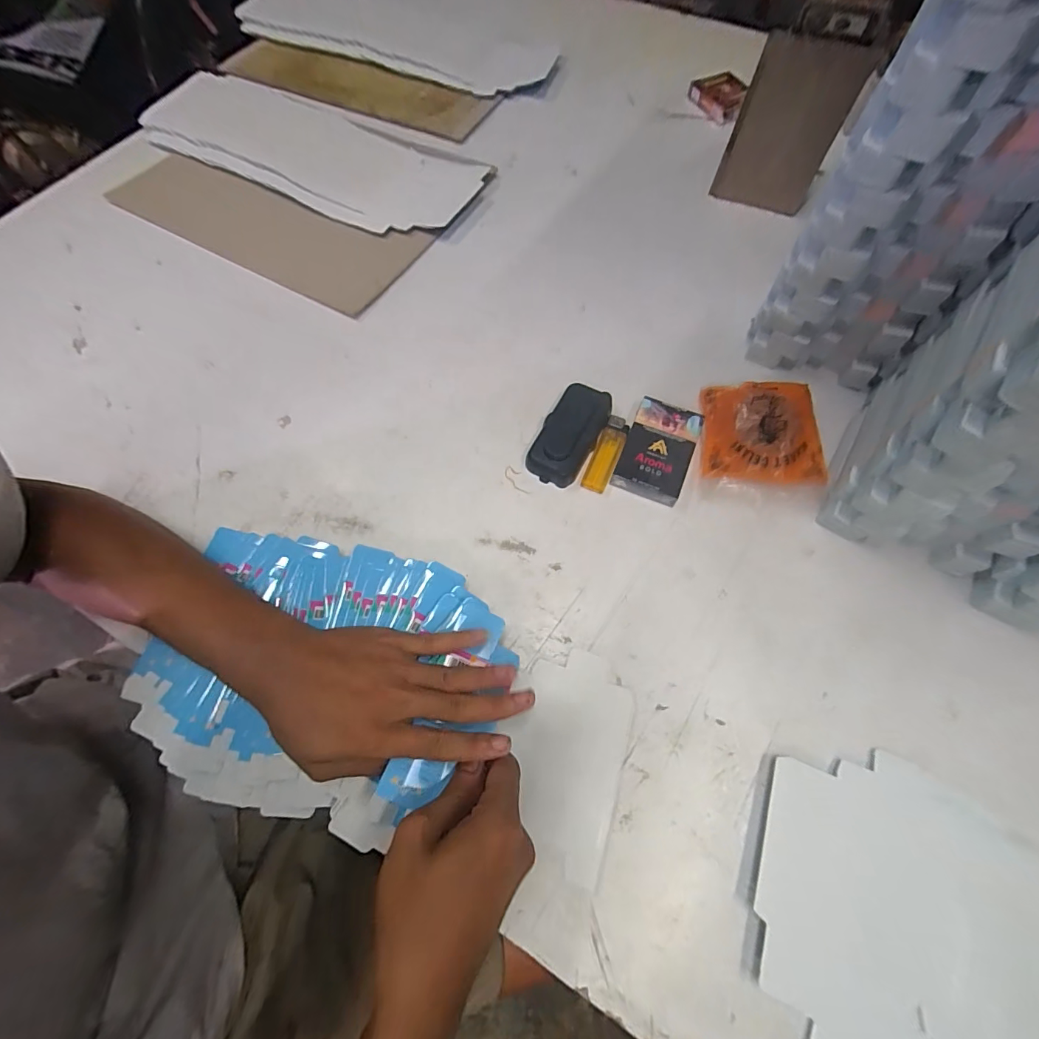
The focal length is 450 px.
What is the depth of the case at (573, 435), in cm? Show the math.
Edge pixels: (595, 388), (541, 481)
True span ≈ 10.5 cm
Span in the image = √((595 - 541)² + (481 - 388)²) = 108 px
Depth = focal length × true span / span in the image = 450 × 10.5 / 108 = 43.8 cm
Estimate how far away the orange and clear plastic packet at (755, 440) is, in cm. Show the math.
Edge pixels: (699, 436), (819, 435)
True span ≈ 11.1 cm
Span in the image = √((819 - 699)² + (436 - 435)²) = 120 px
Depth = focal length × true span / span in the image = 450 × 11.1 / 120 = 41.6 cm
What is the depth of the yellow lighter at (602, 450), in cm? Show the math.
Edge pixels: (621, 418), (589, 491)
True span ≈ 7.6 cm
Span in the image = √((621 - 589)² + (491 - 418)²) = 80 px
Depth = focal length × true span / span in the image = 450 × 7.6 / 80 = 42.8 cm
